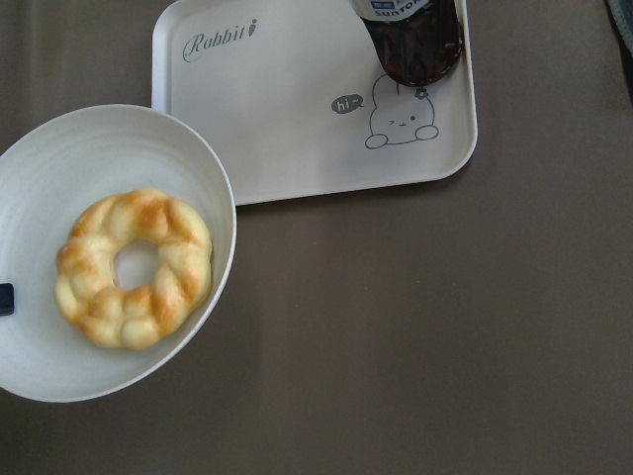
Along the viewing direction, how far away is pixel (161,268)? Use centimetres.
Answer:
I'd estimate 27.6 cm.
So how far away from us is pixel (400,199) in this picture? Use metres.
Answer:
It's about 0.367 m away.
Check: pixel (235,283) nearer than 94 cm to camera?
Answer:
Yes
